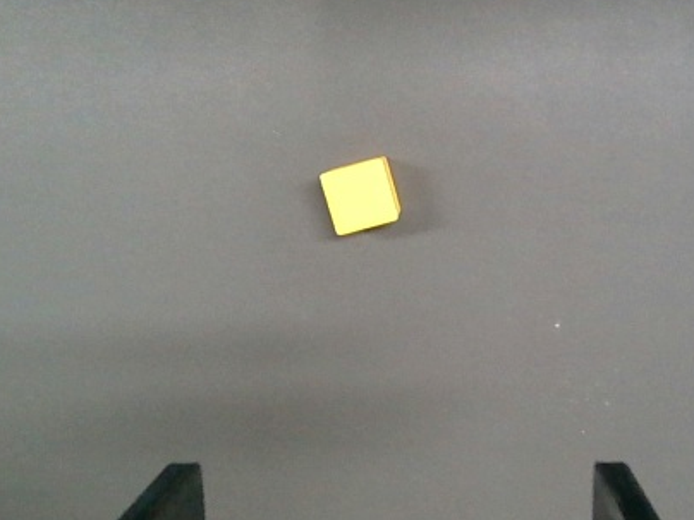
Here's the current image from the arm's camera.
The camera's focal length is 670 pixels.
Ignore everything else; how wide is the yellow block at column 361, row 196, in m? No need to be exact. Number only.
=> 0.05
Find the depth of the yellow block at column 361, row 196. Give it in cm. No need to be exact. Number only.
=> 52
